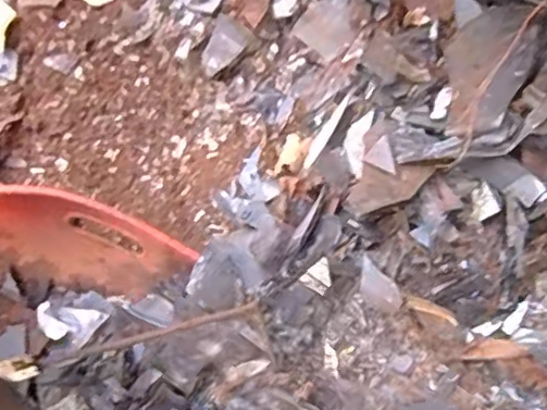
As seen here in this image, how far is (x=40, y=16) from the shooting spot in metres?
0.983

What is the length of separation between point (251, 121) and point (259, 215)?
158 millimetres

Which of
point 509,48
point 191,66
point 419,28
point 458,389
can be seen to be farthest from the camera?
point 191,66

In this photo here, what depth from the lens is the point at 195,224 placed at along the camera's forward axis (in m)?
0.848

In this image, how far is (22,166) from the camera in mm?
935

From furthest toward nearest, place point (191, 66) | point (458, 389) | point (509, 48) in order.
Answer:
point (191, 66) → point (509, 48) → point (458, 389)

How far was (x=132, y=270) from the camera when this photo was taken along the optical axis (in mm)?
823

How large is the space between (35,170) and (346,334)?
1.590 ft

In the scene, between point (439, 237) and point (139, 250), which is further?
point (139, 250)

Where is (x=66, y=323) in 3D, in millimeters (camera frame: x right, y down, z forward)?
(-235, 141, 781)

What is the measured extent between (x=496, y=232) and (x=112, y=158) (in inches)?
20.13

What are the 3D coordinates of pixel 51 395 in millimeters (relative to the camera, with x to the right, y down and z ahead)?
(-241, 212, 732)

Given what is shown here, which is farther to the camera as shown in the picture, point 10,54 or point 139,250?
point 10,54

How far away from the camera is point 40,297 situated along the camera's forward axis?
0.811m

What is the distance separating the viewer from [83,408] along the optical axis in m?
0.682

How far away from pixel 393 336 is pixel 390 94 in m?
0.276

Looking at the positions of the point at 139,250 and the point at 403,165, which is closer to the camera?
the point at 403,165

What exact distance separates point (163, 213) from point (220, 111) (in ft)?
0.502

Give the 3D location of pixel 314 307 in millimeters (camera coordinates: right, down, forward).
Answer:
(45, 110, 689)

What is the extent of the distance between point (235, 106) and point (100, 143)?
0.189 m

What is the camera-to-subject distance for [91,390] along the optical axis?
27.46 inches

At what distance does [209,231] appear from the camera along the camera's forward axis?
837 millimetres

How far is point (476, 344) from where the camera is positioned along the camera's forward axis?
642 mm
